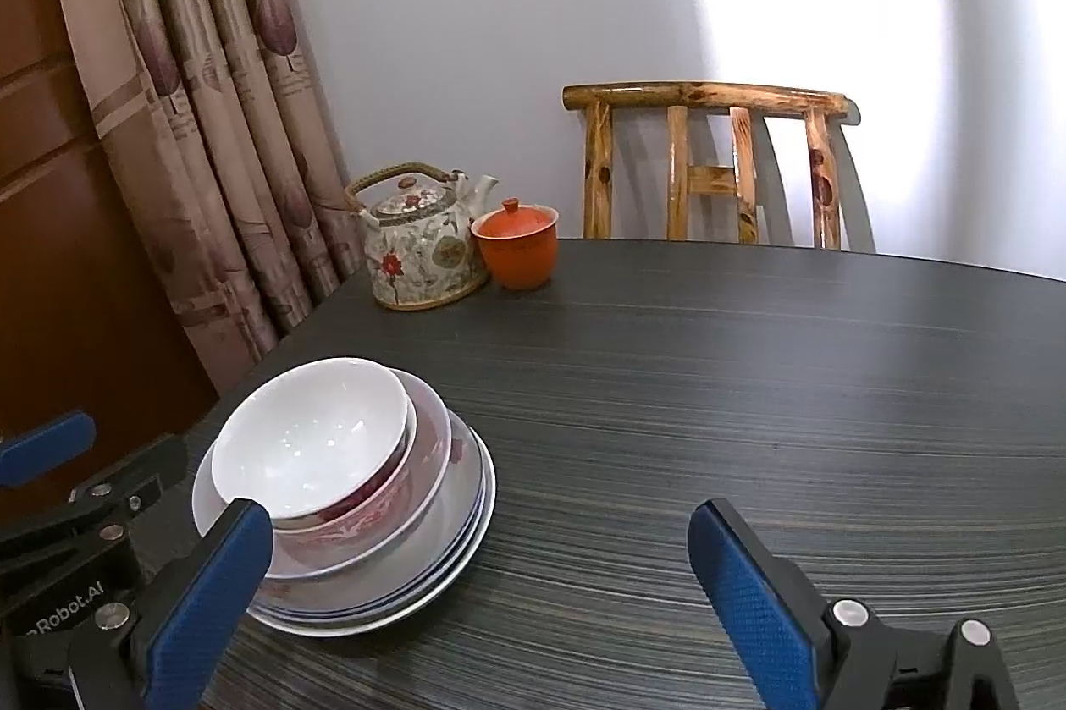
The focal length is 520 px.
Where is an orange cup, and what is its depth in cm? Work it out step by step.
Pixel: (516, 237)
Edge pixels: (514, 198), (514, 289)
Size in the image = 289 − 198 = 91 px
True size ≈ 9.2 cm
Depth = focal length × true size / size in the image = 520 × 9.2 / 91 = 52.6 cm
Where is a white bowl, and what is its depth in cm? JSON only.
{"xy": [319, 428], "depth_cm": 27.1}
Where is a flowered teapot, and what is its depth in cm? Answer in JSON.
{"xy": [422, 255], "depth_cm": 50.9}
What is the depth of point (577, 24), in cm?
62.6
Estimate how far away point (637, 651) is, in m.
0.22
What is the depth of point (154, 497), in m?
0.14
